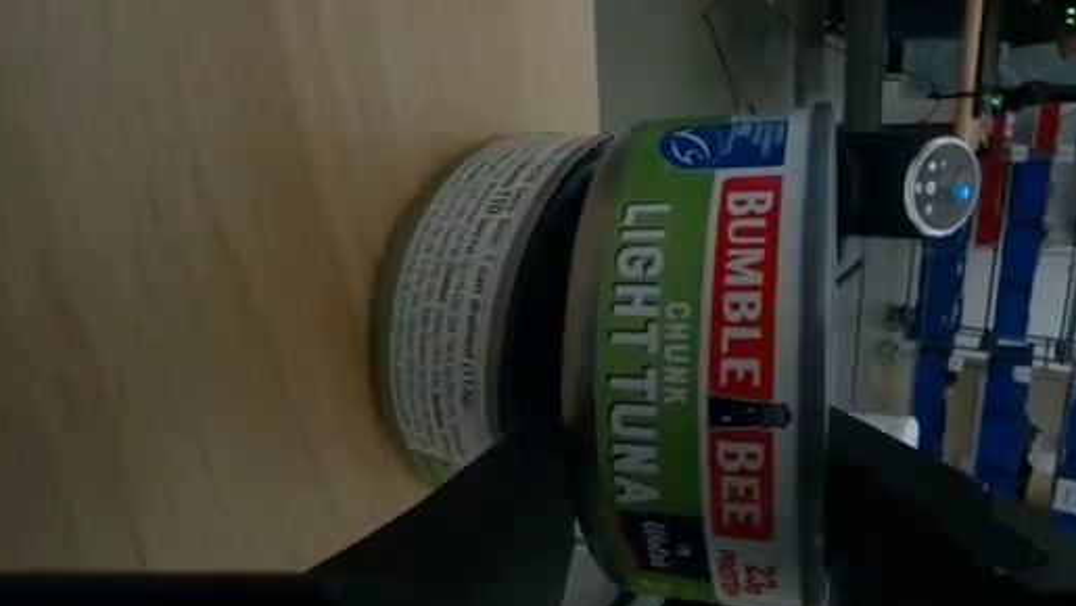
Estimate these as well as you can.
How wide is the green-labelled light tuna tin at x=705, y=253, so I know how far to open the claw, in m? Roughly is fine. 0.03 meters
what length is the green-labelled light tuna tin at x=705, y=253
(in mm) 70 millimeters
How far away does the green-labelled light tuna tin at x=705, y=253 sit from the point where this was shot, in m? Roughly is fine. 0.09 meters
